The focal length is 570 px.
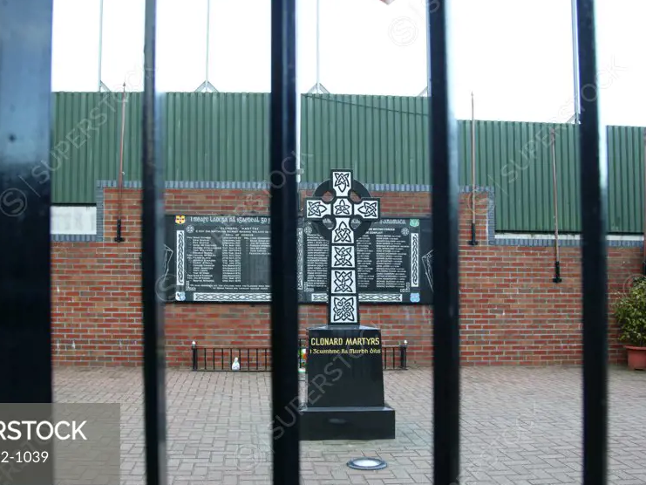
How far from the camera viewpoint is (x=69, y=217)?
370 inches

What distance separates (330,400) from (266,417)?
1.07 metres

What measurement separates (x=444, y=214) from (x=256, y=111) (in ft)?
29.8

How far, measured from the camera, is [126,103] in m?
9.51

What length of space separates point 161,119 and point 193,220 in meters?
8.59

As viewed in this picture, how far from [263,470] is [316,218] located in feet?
8.88

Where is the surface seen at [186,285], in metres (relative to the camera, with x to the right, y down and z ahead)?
(-2.21, 0.69, 9.18)

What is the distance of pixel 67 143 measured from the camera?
31.1 feet

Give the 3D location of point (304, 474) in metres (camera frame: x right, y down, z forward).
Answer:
(-0.14, 1.80, 4.44)

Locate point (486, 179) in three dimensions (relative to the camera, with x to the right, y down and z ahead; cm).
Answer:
(282, -110, 997)

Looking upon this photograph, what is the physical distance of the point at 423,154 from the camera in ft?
32.7

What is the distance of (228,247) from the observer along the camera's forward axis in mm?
9246

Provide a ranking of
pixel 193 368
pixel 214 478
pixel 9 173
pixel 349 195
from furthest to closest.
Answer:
pixel 193 368 → pixel 349 195 → pixel 214 478 → pixel 9 173

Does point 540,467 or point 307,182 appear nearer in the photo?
point 540,467

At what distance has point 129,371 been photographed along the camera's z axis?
8.99 metres

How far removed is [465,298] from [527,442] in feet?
13.7

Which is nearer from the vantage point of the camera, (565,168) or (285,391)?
(285,391)

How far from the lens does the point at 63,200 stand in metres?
9.33

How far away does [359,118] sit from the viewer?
9.79m

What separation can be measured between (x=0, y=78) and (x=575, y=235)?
10.5 meters

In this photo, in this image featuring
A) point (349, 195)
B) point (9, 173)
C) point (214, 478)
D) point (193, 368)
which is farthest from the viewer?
point (193, 368)

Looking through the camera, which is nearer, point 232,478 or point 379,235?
point 232,478

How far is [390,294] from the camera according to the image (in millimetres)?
9474
